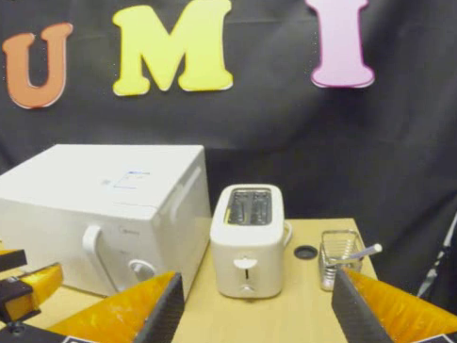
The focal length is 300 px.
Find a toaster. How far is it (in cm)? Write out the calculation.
Position in the image: (248, 237)
Edges: (210, 242), (287, 242)
Apparent size = 287 - 210 = 77 px
True size ≈ 13.1 cm
Depth = focal length × true size / apparent size = 300 × 13.1 / 77 = 51.0 cm
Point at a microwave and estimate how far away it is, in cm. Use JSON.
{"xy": [103, 210], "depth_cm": 40.3}
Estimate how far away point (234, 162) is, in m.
0.863
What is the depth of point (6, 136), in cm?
86.4
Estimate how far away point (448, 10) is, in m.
0.624
